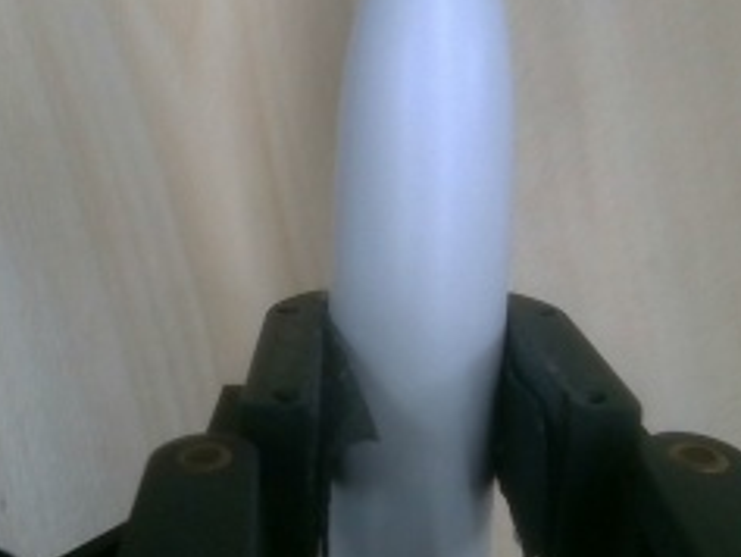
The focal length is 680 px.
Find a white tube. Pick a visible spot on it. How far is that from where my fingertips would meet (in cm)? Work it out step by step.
Where the fingertips would meet: at (399, 339), depth ≈ 11.2 cm
White tube: at (417, 292), depth ≈ 8.4 cm
Ahead = object depth - fingertip depth = 8.4 - 11.2 = -2.8 cm
Right of the fingertips ≈ 0.0 cm
Down from the fingertips ≈ -0.7 cm
Straight-line distance = √(ahead² + right² + down²) = √((-2.8)² + 0.0² + (-0.7)²) = 2.9 cm
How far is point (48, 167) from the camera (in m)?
0.131
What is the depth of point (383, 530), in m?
0.089
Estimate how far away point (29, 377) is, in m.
0.136
